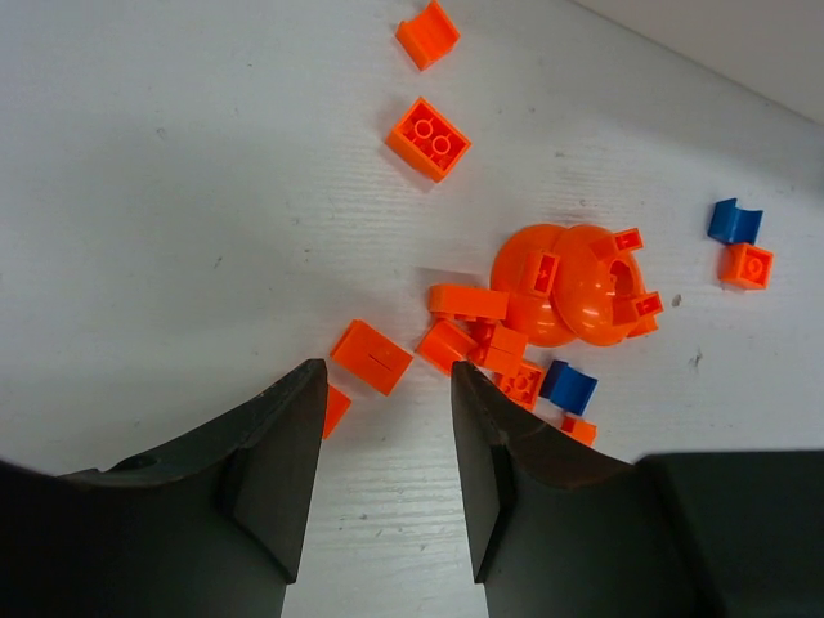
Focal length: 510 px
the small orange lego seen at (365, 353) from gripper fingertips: 0.019 meters
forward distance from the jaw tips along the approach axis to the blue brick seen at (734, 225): 0.079 meters
